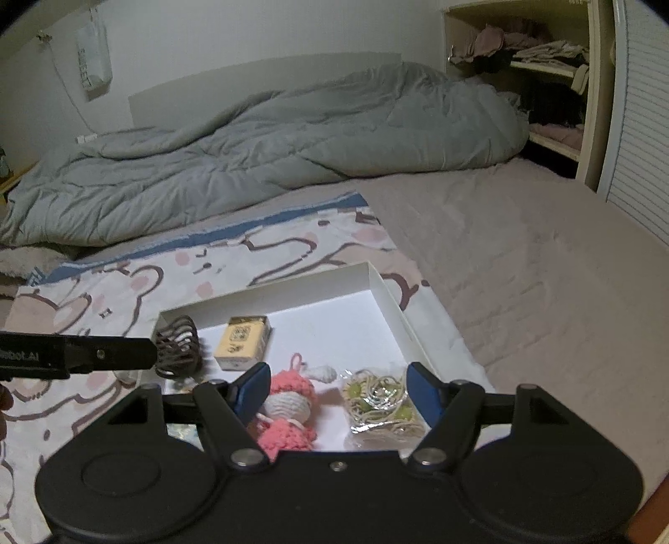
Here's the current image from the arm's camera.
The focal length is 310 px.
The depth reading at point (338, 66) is 102.7 centimeters.
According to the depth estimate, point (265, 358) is 36.8 centimeters from the camera.
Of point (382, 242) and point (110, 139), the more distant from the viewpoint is point (110, 139).
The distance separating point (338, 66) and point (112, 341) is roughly 130.2 centimeters.
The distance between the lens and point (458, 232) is 57.7 centimeters.
